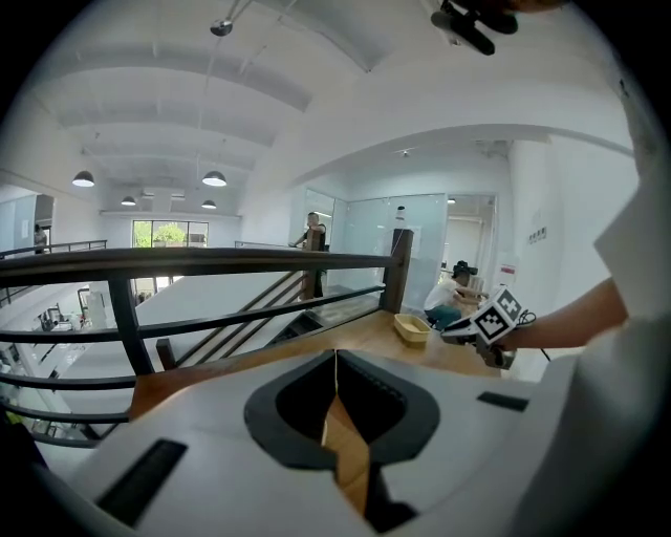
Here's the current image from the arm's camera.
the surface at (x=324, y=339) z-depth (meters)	0.52
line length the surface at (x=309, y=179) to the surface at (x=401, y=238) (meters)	2.03
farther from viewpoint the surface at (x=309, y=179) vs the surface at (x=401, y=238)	surface at (x=309, y=179)
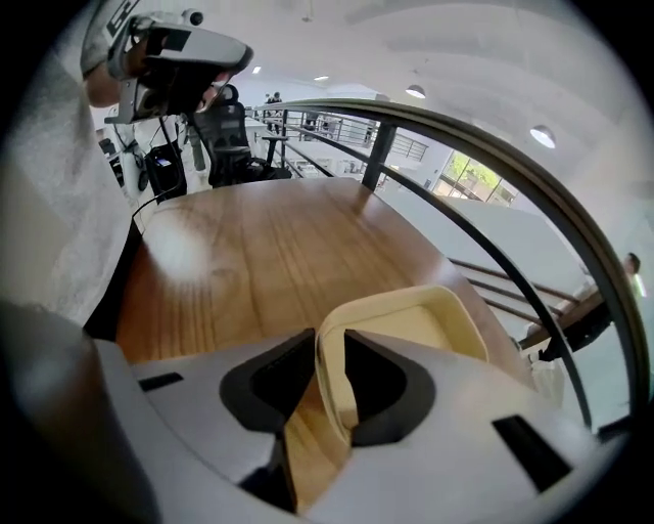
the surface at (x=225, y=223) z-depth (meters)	0.24
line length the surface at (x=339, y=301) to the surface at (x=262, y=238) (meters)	0.15
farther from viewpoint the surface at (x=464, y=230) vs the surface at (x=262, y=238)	surface at (x=464, y=230)
